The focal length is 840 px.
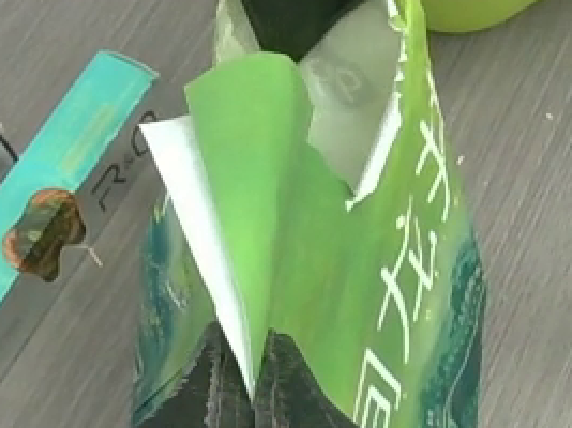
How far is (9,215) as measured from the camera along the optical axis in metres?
0.43

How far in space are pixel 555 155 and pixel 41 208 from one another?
0.912 feet

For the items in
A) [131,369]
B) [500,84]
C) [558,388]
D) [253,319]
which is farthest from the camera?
[500,84]

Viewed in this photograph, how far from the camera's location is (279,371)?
11.9 cm

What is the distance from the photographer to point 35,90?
52.5 cm

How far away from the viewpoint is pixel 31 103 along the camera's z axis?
52.2 centimetres

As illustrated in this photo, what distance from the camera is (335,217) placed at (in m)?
0.19

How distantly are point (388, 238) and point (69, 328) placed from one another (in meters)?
0.28

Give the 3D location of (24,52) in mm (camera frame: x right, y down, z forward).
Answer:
(-168, -104, 540)

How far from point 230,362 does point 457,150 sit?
14.51 inches

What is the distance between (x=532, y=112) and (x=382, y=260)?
0.955 ft

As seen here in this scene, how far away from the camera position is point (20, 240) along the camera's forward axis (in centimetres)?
42.6

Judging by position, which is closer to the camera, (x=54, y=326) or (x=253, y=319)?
(x=253, y=319)

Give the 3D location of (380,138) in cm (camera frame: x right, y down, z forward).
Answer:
(2.4, -1.9, 21.8)

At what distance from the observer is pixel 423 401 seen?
0.26 meters

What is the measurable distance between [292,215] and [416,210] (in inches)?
3.77

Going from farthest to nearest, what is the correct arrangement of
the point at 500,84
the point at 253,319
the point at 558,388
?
the point at 500,84 > the point at 558,388 > the point at 253,319

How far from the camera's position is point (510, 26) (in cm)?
50.6

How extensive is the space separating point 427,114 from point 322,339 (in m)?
0.09

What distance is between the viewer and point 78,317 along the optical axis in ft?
1.49

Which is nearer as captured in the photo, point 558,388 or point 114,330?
point 558,388

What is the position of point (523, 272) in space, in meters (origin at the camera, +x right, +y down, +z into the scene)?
(0.123, 0.031, 0.438)

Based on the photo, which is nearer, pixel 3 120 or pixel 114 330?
pixel 114 330
